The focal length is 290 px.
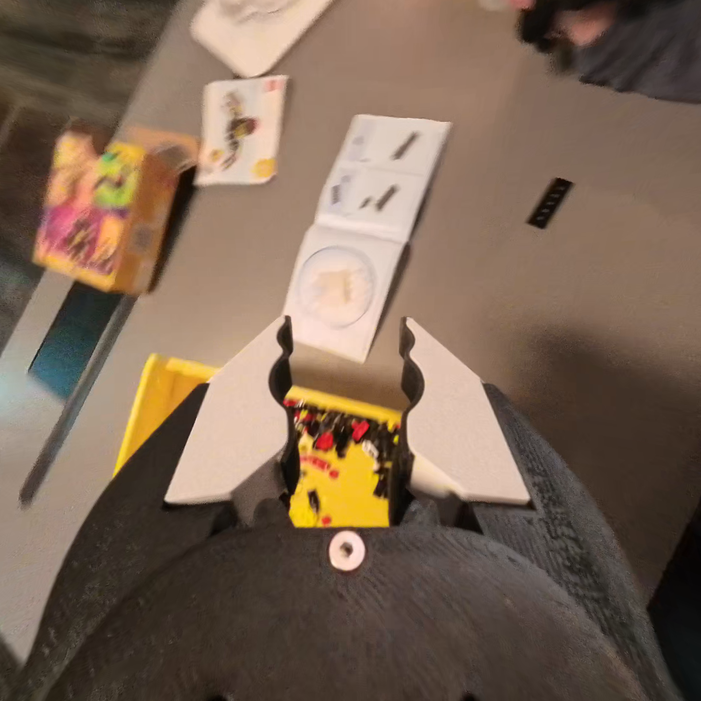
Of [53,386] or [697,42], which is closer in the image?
[697,42]

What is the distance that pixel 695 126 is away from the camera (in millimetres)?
253

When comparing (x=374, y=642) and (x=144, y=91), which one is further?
(x=144, y=91)

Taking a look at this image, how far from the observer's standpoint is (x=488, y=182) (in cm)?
28.9

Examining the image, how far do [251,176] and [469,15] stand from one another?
0.293 m

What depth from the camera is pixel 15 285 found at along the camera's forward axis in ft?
5.044

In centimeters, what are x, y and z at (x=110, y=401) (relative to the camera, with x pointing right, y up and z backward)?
(-29.8, -6.3, -36.6)

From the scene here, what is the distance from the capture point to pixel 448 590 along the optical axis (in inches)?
1.79

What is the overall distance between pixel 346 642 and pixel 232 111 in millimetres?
493

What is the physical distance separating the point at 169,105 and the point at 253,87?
5.58 inches

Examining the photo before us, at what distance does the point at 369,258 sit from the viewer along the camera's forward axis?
0.294 meters

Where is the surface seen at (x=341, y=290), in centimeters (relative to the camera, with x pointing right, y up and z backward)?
(-0.9, 6.1, -30.1)

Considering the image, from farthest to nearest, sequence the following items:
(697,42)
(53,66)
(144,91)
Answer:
1. (53,66)
2. (144,91)
3. (697,42)

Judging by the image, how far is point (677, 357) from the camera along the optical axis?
23.5cm

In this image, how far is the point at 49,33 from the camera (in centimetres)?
174.7

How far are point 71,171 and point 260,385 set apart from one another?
45.6cm

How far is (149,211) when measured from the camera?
34.1 centimetres

